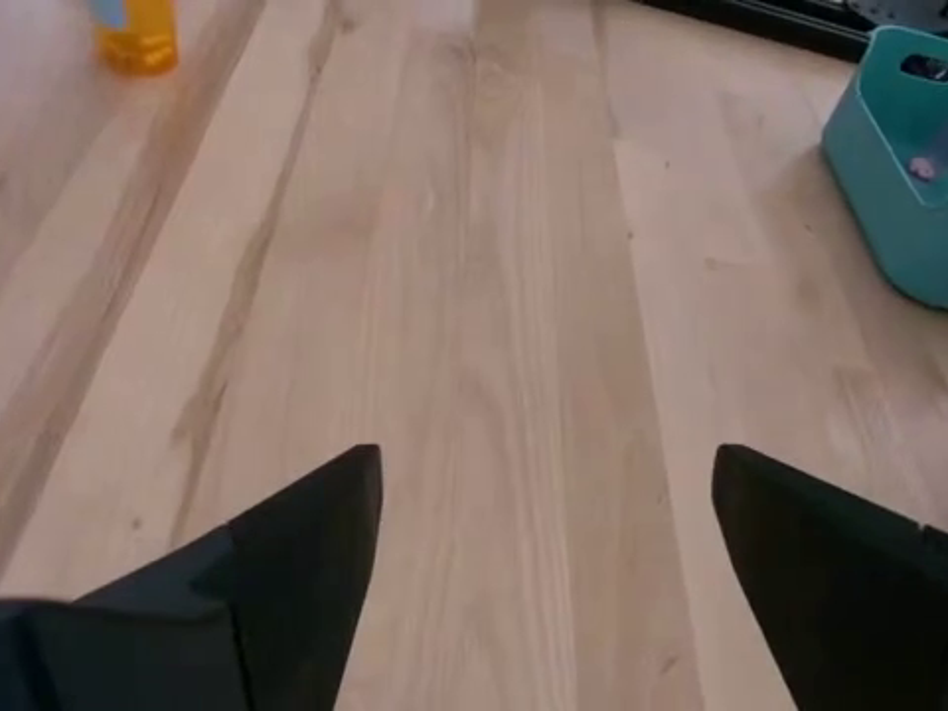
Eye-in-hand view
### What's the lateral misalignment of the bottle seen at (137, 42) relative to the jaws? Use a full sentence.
Measured sideways from the fingers, the position of the bottle seen at (137, 42) is 19.4 centimeters to the left.

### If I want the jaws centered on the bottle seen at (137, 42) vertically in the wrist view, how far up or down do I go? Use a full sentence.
In the tool frame, the bottle seen at (137, 42)'s up/down displacement from the approach line is 9.4 centimeters up.

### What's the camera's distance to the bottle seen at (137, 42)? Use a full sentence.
The estimated depth of the bottle seen at (137, 42) from the camera is 33.4 centimeters.

